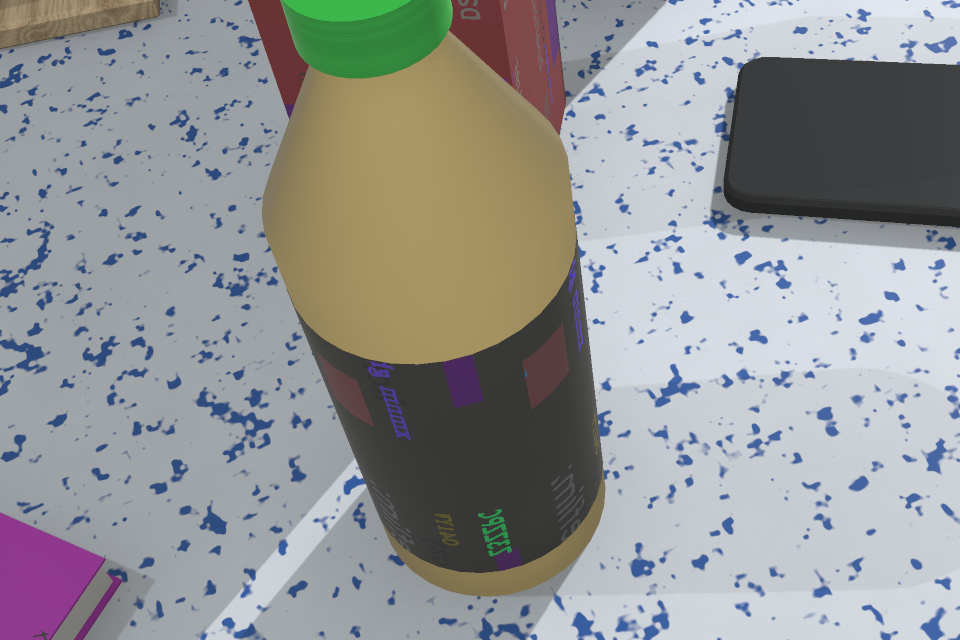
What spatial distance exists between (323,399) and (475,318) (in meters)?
0.155

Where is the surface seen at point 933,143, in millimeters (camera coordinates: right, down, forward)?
(149, -58, 426)

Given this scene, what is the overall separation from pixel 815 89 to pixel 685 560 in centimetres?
18.2

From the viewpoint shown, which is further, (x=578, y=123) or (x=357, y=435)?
(x=578, y=123)

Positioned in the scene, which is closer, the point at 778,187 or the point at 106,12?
the point at 778,187

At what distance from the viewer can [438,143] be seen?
0.796ft

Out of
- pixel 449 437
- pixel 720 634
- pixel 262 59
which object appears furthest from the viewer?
pixel 262 59

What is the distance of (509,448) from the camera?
301 mm

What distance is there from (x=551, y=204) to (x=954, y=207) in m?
0.200

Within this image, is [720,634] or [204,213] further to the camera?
[204,213]

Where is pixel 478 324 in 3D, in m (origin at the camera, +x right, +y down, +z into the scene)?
(0.000, 0.001, 0.263)

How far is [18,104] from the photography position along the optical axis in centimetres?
51.3

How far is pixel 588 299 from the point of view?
416 mm

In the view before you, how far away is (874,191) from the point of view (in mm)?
417

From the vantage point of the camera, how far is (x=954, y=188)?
1.355 feet

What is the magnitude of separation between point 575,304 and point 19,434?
21.3 centimetres

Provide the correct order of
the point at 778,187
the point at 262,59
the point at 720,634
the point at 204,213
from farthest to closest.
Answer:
1. the point at 262,59
2. the point at 204,213
3. the point at 778,187
4. the point at 720,634

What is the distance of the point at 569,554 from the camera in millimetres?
357

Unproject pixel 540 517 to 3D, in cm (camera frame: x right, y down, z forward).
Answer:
(1.6, 5.1, 33.2)

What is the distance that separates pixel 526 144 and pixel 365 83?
39 millimetres

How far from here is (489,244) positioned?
253 millimetres

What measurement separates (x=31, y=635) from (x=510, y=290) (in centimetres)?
18.4

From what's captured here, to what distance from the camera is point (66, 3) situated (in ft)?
1.734
